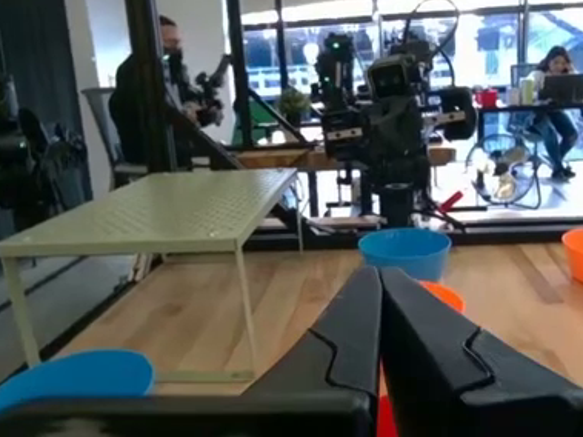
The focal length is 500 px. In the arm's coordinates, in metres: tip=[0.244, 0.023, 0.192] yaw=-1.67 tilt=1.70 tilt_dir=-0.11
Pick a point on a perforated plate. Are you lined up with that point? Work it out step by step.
Perforated plate: pixel (180, 211)
Where the gripper would land if it went straight down: below the image
Gap right in the image ≈ -0.176 m
Gap up in the image ≈ 0.385 m
Image right, in the arm's axes = (cos(yaw), sin(yaw)) = (cos(-1.67), sin(-1.67)) = (-0.099, -0.995)
Image up, in the arm's axes = (-sin(yaw), cos(yaw)) = (0.995, -0.099)
Move = gap right × image right + gap up × image up = -0.176 × (-0.099, -0.995) + 0.385 × (0.995, -0.099) = (0.400, 0.137) m
Target = tip + move = (0.244, 0.023) + (0.400, 0.137) = (0.644, 0.160) m
Distance to move = √(0.400² + 0.137²) = 0.423 m
Lined up (within 0.02 m)? 0.423 ≥ 0.02, so no
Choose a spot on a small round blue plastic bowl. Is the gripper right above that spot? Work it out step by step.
Small round blue plastic bowl: pixel (102, 373)
Where the gripper would land if it went straight down: below the image
Gap right in the image ≈ -0.220 m
Gap up in the image ≈ 0.263 m
Image right, in the arm's axes = (cos(yaw), sin(yaw)) = (cos(-1.67), sin(-1.67)) = (-0.099, -0.995)
Image up, in the arm's axes = (-sin(yaw), cos(yaw)) = (0.995, -0.099)
Move = gap right × image right + gap up × image up = -0.220 × (-0.099, -0.995) + 0.263 × (0.995, -0.099) = (0.283, 0.193) m
Target = tip + move = (0.244, 0.023) + (0.283, 0.193) = (0.527, 0.216) m
Distance to move = √(0.283² + 0.193²) = 0.343 m
Lined up (within 0.02 m)? 0.343 ≥ 0.02, so no
